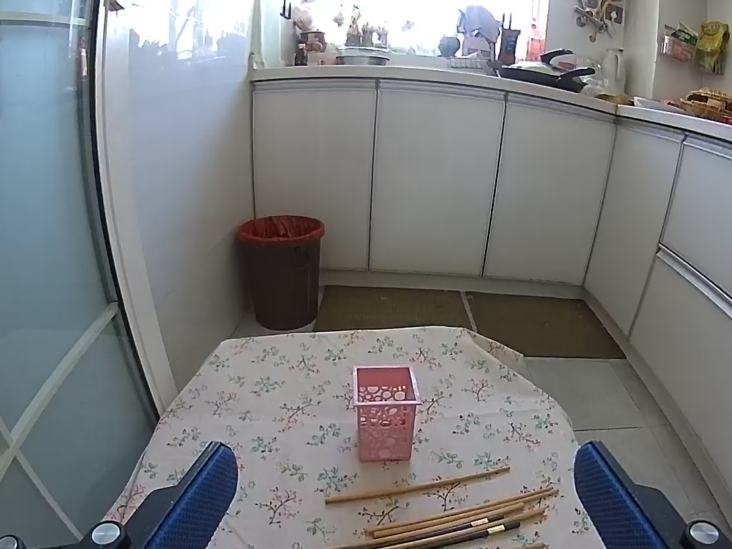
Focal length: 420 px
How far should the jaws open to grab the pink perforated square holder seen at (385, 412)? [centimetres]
Roughly 7.0 centimetres

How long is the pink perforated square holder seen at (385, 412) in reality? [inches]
Roughly 4.9 inches

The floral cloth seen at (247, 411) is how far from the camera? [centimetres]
Roughly 57.7 centimetres

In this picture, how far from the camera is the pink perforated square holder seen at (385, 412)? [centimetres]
Roughly 47.5 centimetres

